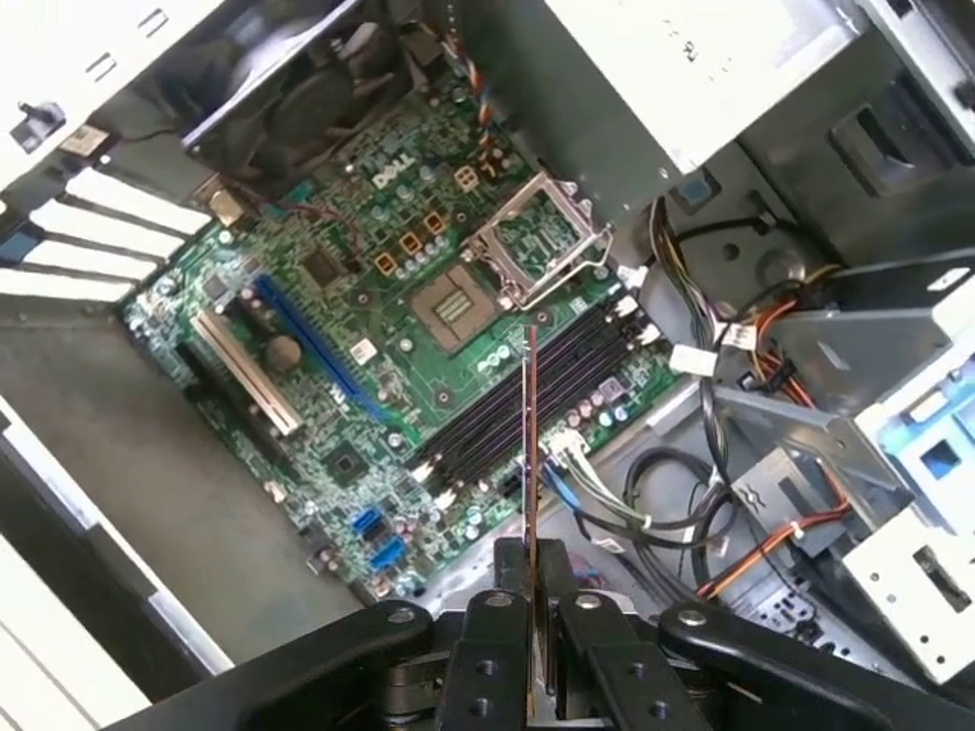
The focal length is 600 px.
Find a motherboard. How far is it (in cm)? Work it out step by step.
Location: (340, 328)
Opposite edges: (247, 463), (583, 203)
Size in pixels = √((583 − 247)² + (463 − 203)²) = 425 px
Actual size ≈ 24.8 cm
Depth = focal length × actual size ÷ size in pixels = 600 × 24.8 ÷ 425 = 35.0 cm
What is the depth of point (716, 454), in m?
0.32
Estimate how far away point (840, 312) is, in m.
0.27
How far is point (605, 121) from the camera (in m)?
0.24
